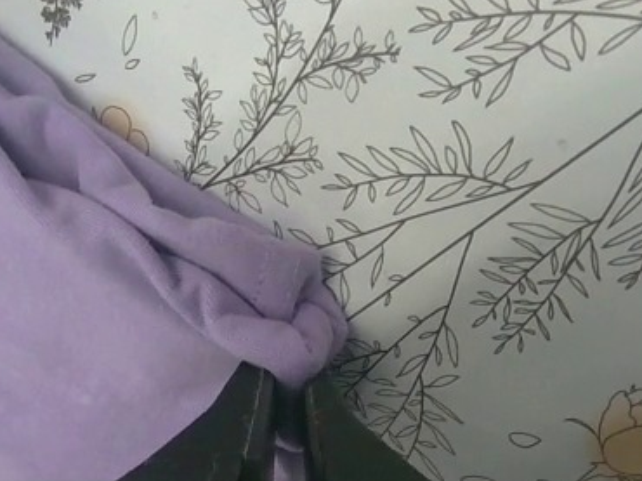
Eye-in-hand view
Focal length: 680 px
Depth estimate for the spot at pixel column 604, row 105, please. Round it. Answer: Around 0.12 m.
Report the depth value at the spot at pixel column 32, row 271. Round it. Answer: Around 0.15 m.
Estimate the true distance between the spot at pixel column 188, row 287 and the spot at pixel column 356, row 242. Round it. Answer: Around 0.04 m.
